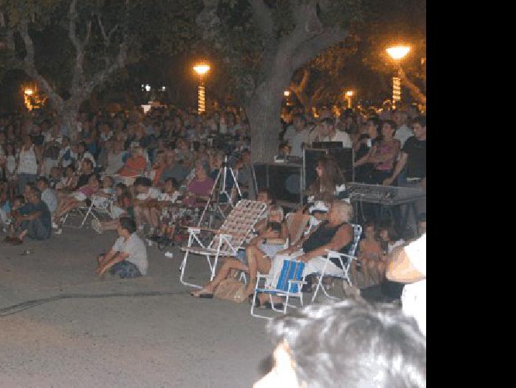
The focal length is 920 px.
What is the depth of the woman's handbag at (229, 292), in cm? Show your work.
Opposite edges: (214, 294), (249, 294)
Physical size ≈ 33.7 cm
Apparent size = 249 - 214 = 35 px
Depth = focal length · physical size / apparent size = 920 · 33.7 / 35 = 885.8 cm
